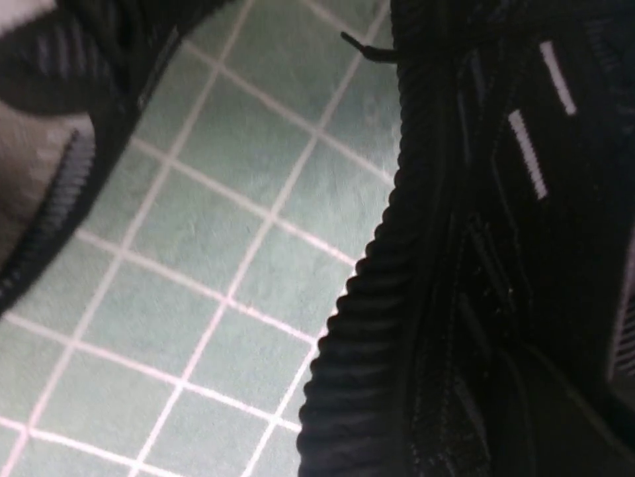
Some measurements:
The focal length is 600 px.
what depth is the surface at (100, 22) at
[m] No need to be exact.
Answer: 0.13 m
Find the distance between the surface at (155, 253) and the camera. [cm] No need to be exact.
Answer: 24 cm
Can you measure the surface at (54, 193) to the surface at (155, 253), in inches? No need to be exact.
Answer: 2 in
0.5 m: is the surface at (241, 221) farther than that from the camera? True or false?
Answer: false
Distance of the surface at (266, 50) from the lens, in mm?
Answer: 234 mm
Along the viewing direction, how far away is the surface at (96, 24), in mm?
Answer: 125 mm
